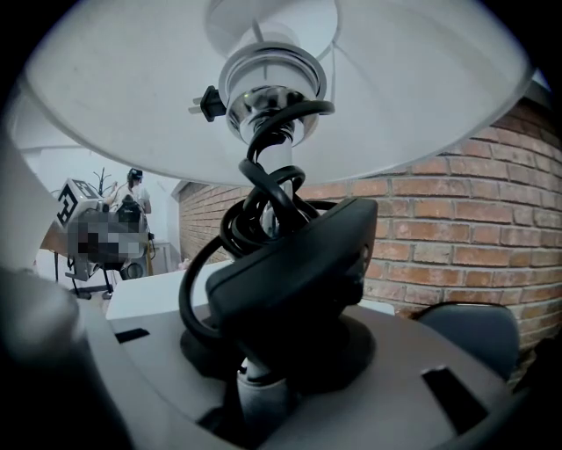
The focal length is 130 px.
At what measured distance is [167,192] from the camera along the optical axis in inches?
65.39

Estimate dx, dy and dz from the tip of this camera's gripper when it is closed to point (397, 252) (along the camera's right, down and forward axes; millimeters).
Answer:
(320, 21, 182)

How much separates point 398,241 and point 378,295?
0.553 feet

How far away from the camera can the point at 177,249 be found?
1.771 m

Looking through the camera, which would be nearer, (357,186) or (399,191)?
(399,191)

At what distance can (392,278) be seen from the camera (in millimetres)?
291

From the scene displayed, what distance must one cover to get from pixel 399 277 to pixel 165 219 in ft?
8.261

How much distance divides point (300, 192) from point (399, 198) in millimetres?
315

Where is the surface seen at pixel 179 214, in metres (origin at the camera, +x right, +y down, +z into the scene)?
(-1.563, -0.172, 1.741)

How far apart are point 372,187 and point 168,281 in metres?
0.790

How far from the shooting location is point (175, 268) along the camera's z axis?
1685 millimetres

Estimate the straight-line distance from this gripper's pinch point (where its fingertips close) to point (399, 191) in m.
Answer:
0.398

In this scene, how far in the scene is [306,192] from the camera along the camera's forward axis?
1.507 feet

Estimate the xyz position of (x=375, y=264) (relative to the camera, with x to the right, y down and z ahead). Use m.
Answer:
(0.268, 0.114, 0.325)

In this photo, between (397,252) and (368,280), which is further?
(368,280)

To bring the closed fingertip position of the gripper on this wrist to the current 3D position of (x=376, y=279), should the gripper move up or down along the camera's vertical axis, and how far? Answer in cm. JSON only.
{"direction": "down", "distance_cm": 10.2}

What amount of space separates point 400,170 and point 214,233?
1.060 meters

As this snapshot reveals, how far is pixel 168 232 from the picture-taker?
5.491 ft

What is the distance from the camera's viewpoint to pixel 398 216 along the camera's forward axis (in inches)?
11.37

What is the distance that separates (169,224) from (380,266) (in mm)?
2441

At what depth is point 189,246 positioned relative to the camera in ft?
4.600

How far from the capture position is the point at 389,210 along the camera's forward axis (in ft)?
0.993

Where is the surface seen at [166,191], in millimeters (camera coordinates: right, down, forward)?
(-1791, -530, 1651)
